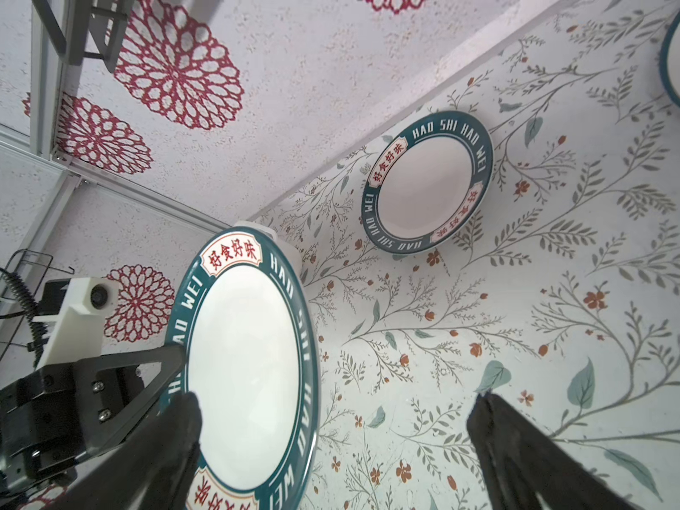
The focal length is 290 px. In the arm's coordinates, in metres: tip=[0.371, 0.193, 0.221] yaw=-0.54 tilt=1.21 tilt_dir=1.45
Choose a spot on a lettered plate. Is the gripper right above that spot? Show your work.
Lettered plate: pixel (428, 177)
Going straight down, the gripper lands at: (537, 424)
Gap right in the picture ≈ -0.035 m
Gap up in the picture ≈ 0.255 m
Picture right, in the arm's axes = (cos(yaw), sin(yaw)) = (cos(-0.54), sin(-0.54)) = (0.858, -0.514)
Picture up, in the arm's axes = (-sin(yaw), cos(yaw)) = (0.514, 0.858)
Move = gap right × picture right + gap up × picture up = -0.035 × (0.858, -0.514) + 0.255 × (0.514, 0.858) = (0.101, 0.237) m
Goal = tip + move = (0.371, 0.193) + (0.101, 0.237) = (0.472, 0.430) m
Distance to move = √(0.101² + 0.237²) = 0.258 m
Lined up (within 0.02 m)? 0.258 ≥ 0.02, so no
